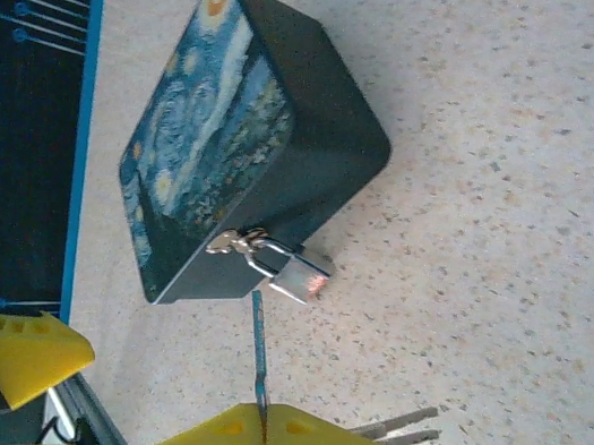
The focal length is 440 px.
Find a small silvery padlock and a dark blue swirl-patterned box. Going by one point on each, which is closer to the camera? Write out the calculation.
Small silvery padlock: pixel (298, 274), depth ~ 26.1 cm
Dark blue swirl-patterned box: pixel (237, 136), depth ~ 22.2 cm
Depths: 22.2 < 26.1
Answer: dark blue swirl-patterned box
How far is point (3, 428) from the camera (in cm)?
80.0
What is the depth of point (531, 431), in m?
0.18
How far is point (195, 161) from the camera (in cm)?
25.5
